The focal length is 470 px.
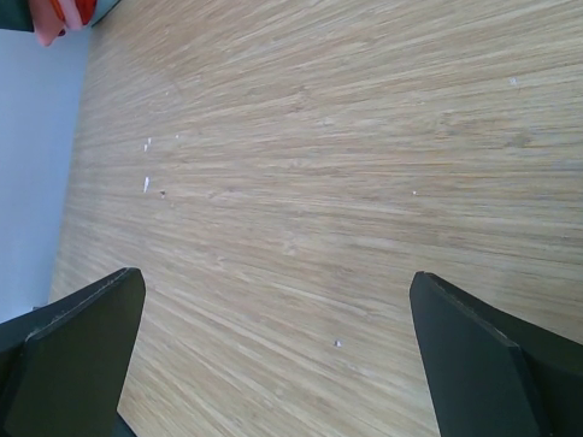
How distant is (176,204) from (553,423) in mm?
359

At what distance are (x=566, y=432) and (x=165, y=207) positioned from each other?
0.383 m

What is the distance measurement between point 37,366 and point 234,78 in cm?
29.6

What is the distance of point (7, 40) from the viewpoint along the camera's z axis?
2.363ft

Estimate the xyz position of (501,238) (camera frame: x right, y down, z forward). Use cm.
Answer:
(7.8, 0.8, 17.5)

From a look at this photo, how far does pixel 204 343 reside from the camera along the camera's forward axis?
0.335 m

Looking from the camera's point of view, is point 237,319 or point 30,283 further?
point 30,283

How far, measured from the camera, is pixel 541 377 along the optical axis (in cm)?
7.5

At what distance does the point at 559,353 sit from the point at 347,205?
0.162 metres

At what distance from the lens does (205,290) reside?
0.343 meters

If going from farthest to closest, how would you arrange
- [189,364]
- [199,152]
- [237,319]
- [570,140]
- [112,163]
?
[112,163]
[199,152]
[189,364]
[237,319]
[570,140]

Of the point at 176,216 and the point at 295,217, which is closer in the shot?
the point at 295,217

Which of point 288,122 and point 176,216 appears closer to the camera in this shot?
point 288,122

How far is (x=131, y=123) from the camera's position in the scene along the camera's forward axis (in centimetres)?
52.3

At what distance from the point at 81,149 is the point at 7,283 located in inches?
10.53

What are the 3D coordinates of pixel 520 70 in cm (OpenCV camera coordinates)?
(8.6, -5.6, 17.8)

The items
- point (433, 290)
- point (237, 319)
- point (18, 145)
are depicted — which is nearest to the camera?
point (433, 290)

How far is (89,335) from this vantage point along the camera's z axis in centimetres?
10.8

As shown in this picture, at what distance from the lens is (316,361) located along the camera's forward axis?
0.795 ft

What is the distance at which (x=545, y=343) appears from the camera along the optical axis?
88 millimetres

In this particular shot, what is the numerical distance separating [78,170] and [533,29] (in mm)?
646

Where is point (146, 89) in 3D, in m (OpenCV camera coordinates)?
(-0.154, -0.137, 0.498)

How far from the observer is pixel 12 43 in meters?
0.724
